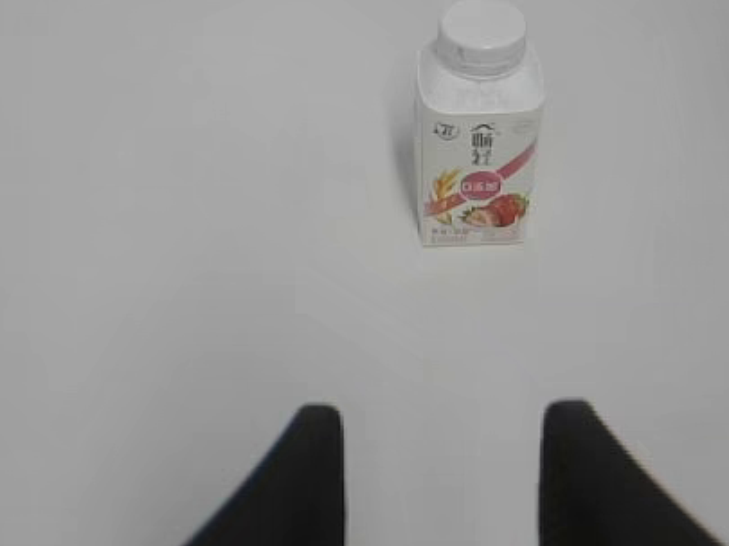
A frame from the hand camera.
### Pulling the cap near column 483, row 31 to centre it in the picture: is the leading edge its right or left side?
Left.

### If the photo were mistakenly rotated 180 degrees and then flipped left-to-right, which side of centre would the bottle near column 479, row 139 be on, right or left?
Right.

### Which vertical edge of the picture, right or left, is furthest from the bottle near column 479, row 139?
Left.

